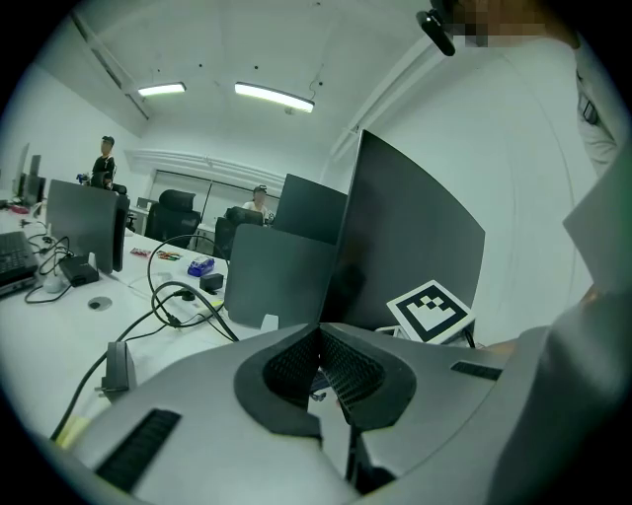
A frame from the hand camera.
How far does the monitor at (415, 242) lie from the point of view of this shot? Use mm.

261 millimetres

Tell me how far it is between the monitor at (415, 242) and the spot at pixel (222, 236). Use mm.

1575 millimetres

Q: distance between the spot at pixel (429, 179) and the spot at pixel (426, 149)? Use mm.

1350 millimetres

